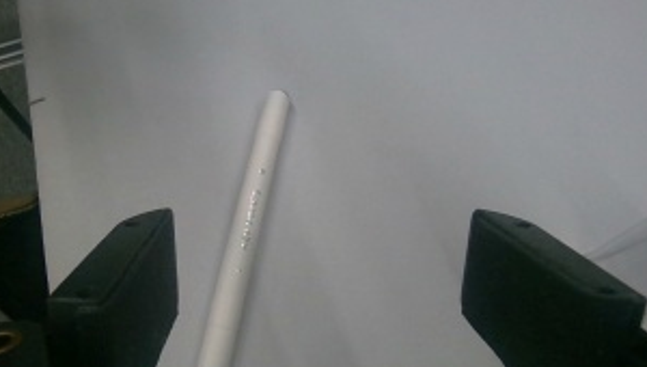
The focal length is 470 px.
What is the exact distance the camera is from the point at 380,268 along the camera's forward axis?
206 mm

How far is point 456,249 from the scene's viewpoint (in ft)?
0.697

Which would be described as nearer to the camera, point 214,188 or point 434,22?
point 214,188

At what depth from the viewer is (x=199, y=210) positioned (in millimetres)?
215

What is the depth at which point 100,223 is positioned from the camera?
210mm

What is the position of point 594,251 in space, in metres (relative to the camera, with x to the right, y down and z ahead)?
(0.116, 0.030, 0.214)

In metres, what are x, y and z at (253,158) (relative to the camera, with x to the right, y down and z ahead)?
(-0.033, -0.012, 0.219)

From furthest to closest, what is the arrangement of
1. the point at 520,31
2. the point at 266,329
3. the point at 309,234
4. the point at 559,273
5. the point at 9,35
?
the point at 9,35
the point at 520,31
the point at 309,234
the point at 266,329
the point at 559,273

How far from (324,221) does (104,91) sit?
0.459ft

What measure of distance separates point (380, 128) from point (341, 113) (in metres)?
0.021

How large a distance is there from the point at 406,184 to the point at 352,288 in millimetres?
57

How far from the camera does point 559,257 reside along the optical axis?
0.076 metres

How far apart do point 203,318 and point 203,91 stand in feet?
0.394

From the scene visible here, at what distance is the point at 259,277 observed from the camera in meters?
0.202

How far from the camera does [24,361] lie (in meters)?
0.057

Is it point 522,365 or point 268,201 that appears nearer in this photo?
point 522,365

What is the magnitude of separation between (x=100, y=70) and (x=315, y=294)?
17.2 cm

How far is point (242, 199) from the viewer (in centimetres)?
20.9

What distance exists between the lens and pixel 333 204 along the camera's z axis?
220 millimetres

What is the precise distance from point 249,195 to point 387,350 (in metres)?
0.088

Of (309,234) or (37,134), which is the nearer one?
(309,234)

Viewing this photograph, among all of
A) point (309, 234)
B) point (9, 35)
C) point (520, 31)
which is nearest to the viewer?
point (309, 234)

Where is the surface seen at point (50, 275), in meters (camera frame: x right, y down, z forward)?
(-0.123, 0.041, 0.197)
